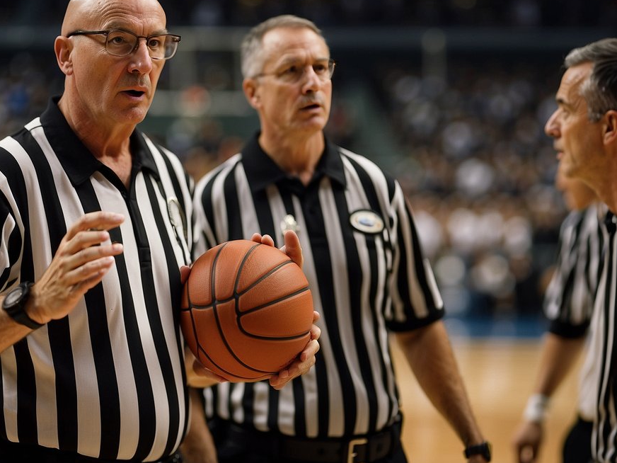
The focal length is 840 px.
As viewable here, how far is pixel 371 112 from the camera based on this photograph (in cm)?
1958

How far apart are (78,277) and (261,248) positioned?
0.66 meters

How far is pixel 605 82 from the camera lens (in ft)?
8.14

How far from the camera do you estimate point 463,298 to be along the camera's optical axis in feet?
44.4

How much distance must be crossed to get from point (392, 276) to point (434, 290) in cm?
15

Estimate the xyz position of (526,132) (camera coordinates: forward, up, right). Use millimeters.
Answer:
(18181, 2099, 4635)

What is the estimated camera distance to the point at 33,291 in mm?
1605

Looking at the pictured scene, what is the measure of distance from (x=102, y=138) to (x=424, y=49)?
18.7 meters

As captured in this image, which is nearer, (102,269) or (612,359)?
(102,269)

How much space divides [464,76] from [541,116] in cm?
232

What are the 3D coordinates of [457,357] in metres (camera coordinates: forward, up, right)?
(9.49, -1.40, 1.66)

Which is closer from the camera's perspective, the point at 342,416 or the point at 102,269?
the point at 102,269

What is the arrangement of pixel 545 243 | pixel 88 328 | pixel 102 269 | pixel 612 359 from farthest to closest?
pixel 545 243, pixel 612 359, pixel 88 328, pixel 102 269

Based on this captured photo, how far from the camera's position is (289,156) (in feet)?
9.10

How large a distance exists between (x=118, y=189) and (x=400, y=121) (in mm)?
17537

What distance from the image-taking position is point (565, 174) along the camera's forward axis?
105 inches

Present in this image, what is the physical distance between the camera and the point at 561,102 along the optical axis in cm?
262

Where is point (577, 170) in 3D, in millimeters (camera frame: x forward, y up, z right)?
(2591, 185, 811)

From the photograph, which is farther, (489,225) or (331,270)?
(489,225)

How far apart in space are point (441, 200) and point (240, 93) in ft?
18.3

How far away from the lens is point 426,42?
1977cm

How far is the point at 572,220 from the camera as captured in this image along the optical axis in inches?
144

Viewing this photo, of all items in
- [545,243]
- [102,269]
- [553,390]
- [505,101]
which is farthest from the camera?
[505,101]
